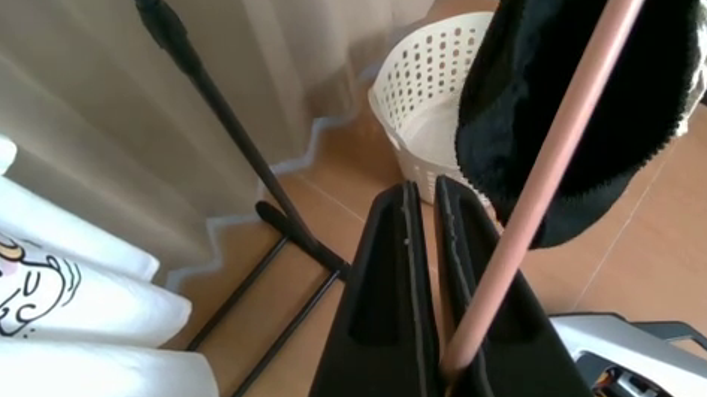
Range to the spot at x=236, y=320? Roughly is fine.
About 119 cm.
Range to the spot at x=316, y=212? Roughly is fine.
About 129 cm.
Range to the spot at x=390, y=176? Roughly is fine.
About 130 cm.
Range to the spot at x=583, y=332? Roughly is fine.
About 79 cm.
Range to the spot at x=661, y=212? Roughly is fine.
About 120 cm.
Range to the spot at x=221, y=336? Roughly is fine.
About 118 cm.
Tell me the distance between the camera and the spot at x=416, y=170. Roughly is fine.
Looks like 107 cm.
